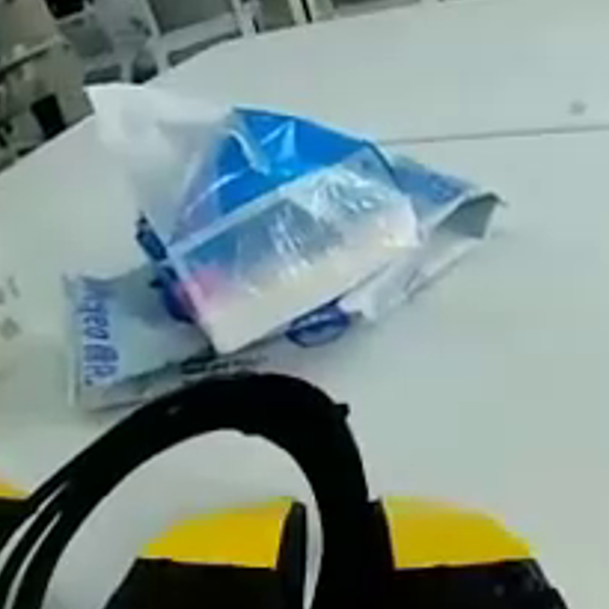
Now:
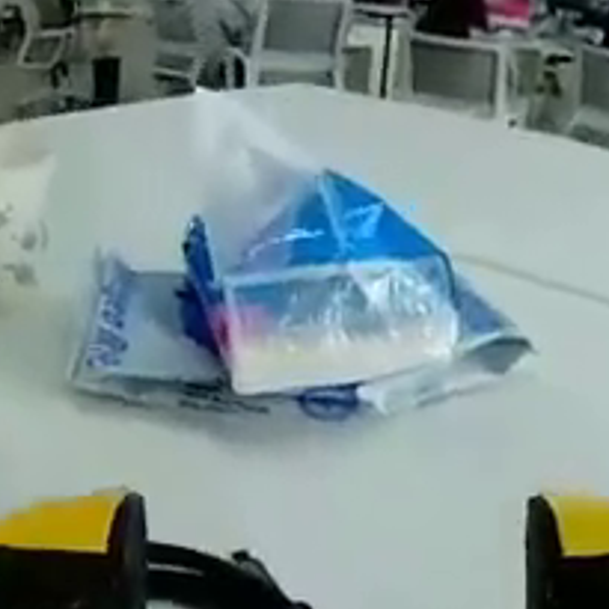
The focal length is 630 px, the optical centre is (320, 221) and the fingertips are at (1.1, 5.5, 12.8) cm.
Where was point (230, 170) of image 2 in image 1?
[146, 150]
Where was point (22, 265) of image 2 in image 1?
[2, 320]
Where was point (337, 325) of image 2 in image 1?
[291, 252]
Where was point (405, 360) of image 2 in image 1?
[372, 261]
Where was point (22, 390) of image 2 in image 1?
[40, 432]
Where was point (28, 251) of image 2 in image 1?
[2, 304]
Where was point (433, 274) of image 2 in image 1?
[366, 166]
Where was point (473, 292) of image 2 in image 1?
[424, 168]
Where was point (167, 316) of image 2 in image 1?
[149, 309]
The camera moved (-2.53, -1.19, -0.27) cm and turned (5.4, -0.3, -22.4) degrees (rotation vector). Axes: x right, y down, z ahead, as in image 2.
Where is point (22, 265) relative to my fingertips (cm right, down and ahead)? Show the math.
Match in image 1: (2, 320)
Lens distortion: too large to triangulate
Depth by eye ≈ 31.5 cm
Right of the camera ≈ -16.3 cm
Down from the camera ≈ 2.4 cm
Offset = (right, down, depth) - fingertips = (-16.3, 2.4, 31.5) - (1.1, 5.5, 12.8) = (-17.4, -3.1, 18.7) cm
Is that point where the fingertips would close? no
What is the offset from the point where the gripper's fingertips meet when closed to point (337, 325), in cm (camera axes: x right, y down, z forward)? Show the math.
Match in image 1: (291, 252)
Lens distortion: small
With the camera's turn undone = (291, 252) rotated by (-5.4, 0.3, 22.4) degrees = (273, 298)
Disparity in x = 273 - 337 = -64 px
Pixels from centre = 273 - 320 = -47 px
Depth = (focal length · move right - pixels from centre · move ahead) / disparity = (630 · (-2.53) - (-47) · (-0.27)) / (-64) = (-1593.9 - 12.69) / (-64) = -1606.59 / (-64) = 25.1 cm
Right of the camera = (x - centre x) · depth / focal length = (337 - 320) · 25.1 / 630 = 0.7 cm
Down from the camera = (y - centre y) · depth / focal length = (325 - 221) · 25.1 / 630 = 4.1 cm
Offset = (right, down, depth) - fingertips = (0.7, 4.1, 25.1) - (1.1, 5.5, 12.8) = (-0.4, -1.4, 12.3) cm
Is that point where the fingertips would close? no
